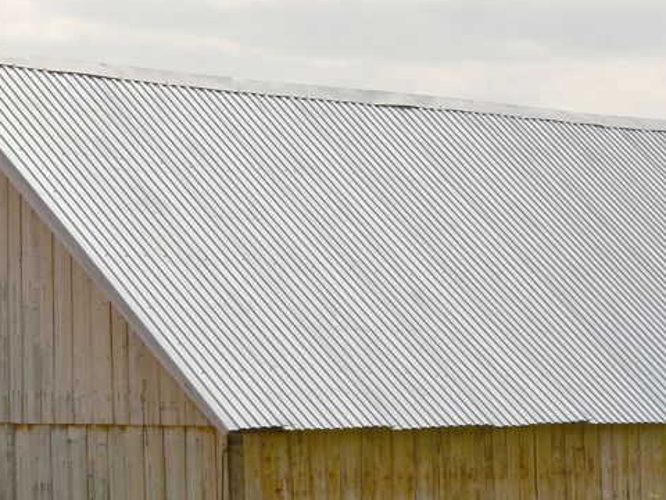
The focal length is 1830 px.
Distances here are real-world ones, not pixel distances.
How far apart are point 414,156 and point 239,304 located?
4858 millimetres

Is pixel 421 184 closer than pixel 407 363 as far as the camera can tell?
No

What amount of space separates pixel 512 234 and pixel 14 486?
5.98m

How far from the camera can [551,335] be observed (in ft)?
55.7

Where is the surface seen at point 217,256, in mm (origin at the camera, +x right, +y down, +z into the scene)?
(-968, 52, 15289)

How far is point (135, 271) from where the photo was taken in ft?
47.0

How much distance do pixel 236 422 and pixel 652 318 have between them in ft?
21.9

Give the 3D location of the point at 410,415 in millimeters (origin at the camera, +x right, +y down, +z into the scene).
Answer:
(611, 1315, 14468)

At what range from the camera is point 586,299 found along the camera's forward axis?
18141 mm

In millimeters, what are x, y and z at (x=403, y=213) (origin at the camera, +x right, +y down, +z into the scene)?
(680, -356, 17780)

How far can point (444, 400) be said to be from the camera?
14949 millimetres

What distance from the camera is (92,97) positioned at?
16.8 metres

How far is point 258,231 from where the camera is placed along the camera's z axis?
16.1 meters

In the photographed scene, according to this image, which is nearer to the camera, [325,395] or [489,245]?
[325,395]

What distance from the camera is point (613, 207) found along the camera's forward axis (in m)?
20.4

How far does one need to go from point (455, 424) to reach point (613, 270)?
495 centimetres

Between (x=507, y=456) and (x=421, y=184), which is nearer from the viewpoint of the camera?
(x=507, y=456)

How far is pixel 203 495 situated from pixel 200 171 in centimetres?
367

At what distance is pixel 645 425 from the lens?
17.0 meters

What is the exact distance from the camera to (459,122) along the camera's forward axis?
20.5m

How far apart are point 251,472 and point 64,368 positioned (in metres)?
2.05
